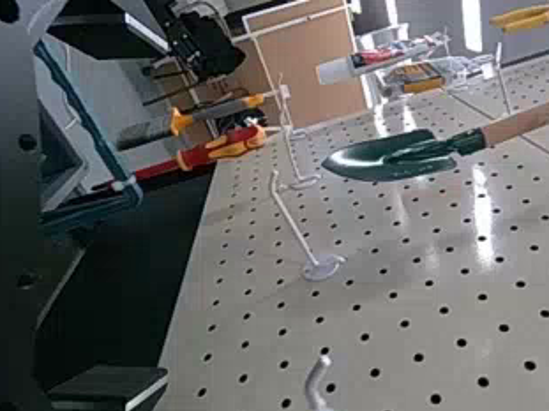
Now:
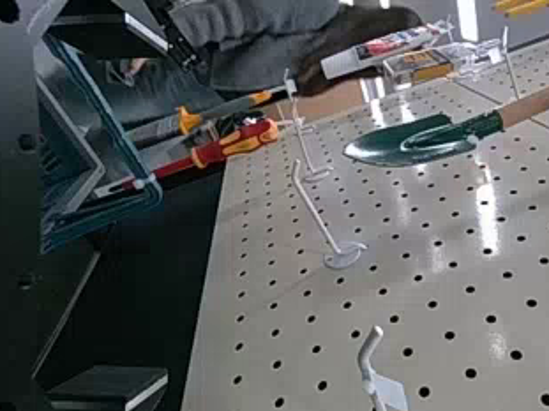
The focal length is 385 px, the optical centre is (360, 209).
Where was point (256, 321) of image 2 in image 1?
[227, 332]
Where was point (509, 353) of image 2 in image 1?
[476, 380]
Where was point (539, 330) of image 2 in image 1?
[508, 357]
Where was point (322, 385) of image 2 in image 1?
[285, 402]
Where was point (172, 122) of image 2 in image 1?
[162, 122]
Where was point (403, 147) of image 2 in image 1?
[384, 161]
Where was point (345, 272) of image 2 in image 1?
[320, 285]
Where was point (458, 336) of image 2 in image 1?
[426, 358]
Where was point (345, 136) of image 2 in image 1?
[335, 144]
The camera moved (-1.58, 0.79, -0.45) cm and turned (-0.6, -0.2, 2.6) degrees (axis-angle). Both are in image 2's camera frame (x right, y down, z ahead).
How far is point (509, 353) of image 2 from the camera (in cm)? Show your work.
In image 1: (476, 380)
Lens distortion: small
Without the rotation = (476, 380) rotated by (0.6, 0.2, -2.6) degrees = (484, 370)
Disparity in x = 484 − 509 = -25 px
Pixels from centre = 484 − 360 = 124 px
Depth = (focal length × move right − pixels from centre × move ahead) ÷ disparity = (385 × (-1.58) − 124 × (-0.45)) ÷ (-25) = (-608.3 − (-55.8)) ÷ (-25) = -552.5 ÷ (-25) = 22.1 cm
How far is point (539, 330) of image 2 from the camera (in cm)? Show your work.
In image 1: (508, 357)
Lens distortion: small
Without the rotation = (508, 357) rotated by (0.6, 0.2, -2.6) degrees = (515, 346)
Disparity in x = 515 − 539 = -24 px
Pixels from centre = 515 − 360 = 155 px
Depth = (focal length × move right − pixels from centre × move ahead) ÷ disparity = (385 × (-1.58) − 155 × (-0.45)) ÷ (-24) = (-608.3 − (-69.75)) ÷ (-24) = -538.55 ÷ (-24) = 22.4 cm
